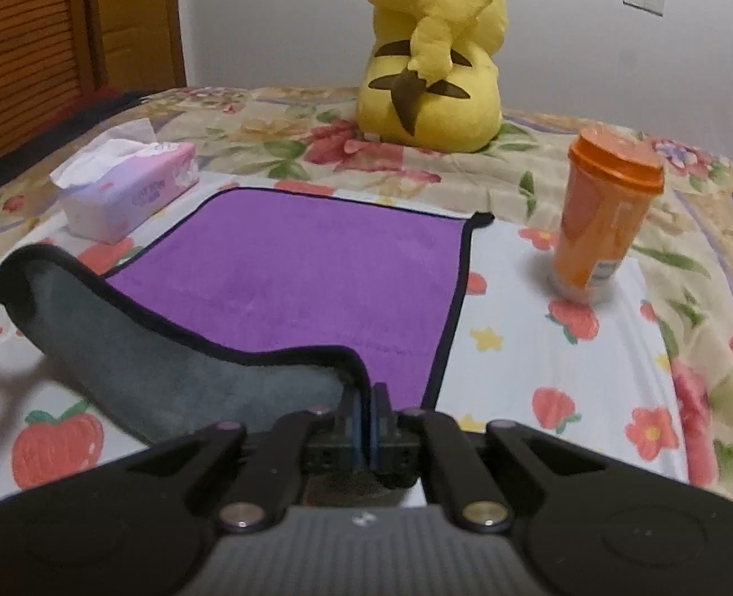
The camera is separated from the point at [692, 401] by 25.2 centimetres.
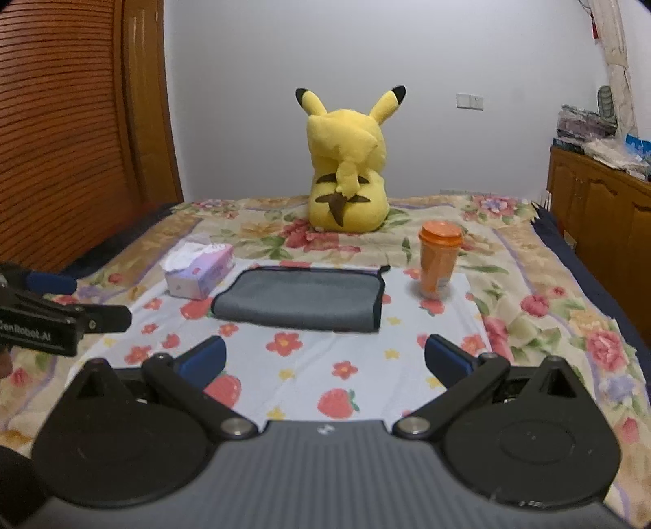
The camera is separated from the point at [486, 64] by 129.4 centimetres.
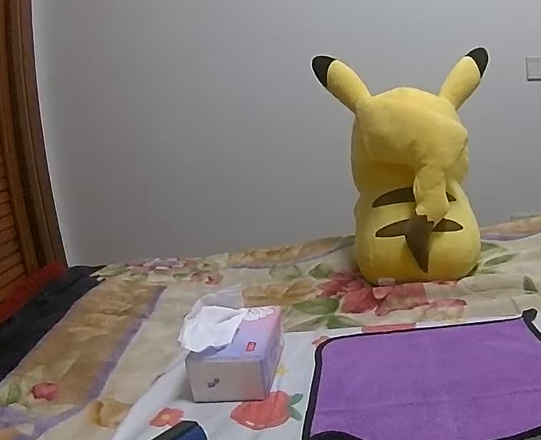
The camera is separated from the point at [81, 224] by 212.9 centimetres.
